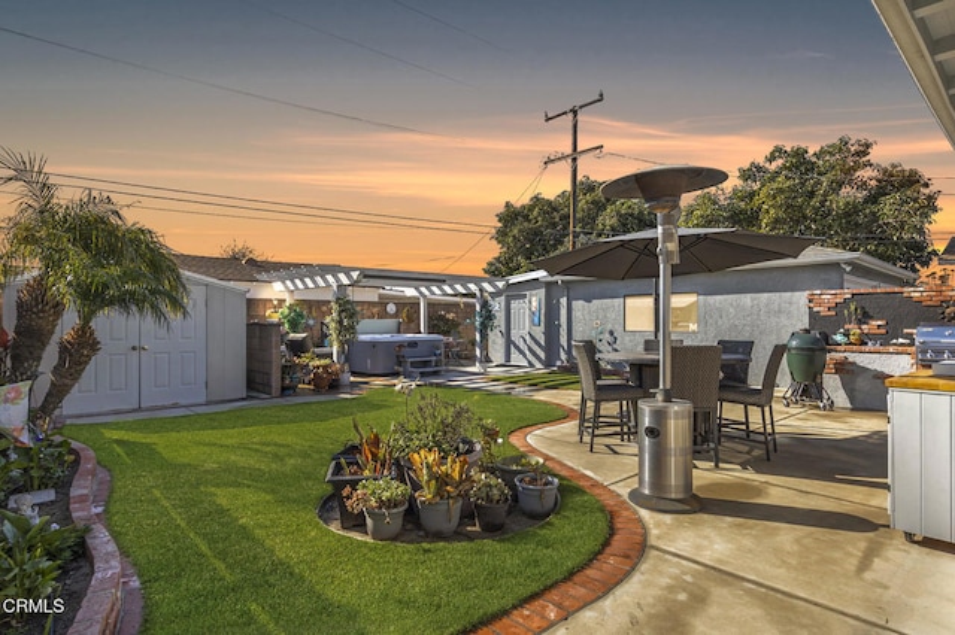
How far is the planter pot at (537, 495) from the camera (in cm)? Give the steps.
Edge pixels: (537, 474), (537, 518)
Actual size ~ 30.0 cm
Size in the image = 518 - 474 = 44 px
Focal length ~ 520 px
Distance from the camera = focal length * actual size / size in the image = 520 * 30.0 / 44 = 354.5 cm
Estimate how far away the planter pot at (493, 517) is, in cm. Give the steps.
Edge pixels: (474, 509), (509, 509)
Actual size ~ 22.4 cm
Size in the image = 509 - 474 = 35 px
Distance from the camera = focal length * actual size / size in the image = 520 * 22.4 / 35 = 332.8 cm
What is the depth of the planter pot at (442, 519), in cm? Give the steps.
Edge pixels: (418, 515), (461, 515)
Actual size ~ 26.5 cm
Size in the image = 461 - 418 = 43 px
Distance from the camera = focal length * actual size / size in the image = 520 * 26.5 / 43 = 320.5 cm
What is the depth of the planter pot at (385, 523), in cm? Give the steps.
Edge pixels: (363, 509), (406, 509)
Actual size ~ 25.7 cm
Size in the image = 406 - 363 = 43 px
Distance from the camera = focal length * actual size / size in the image = 520 * 25.7 / 43 = 310.8 cm
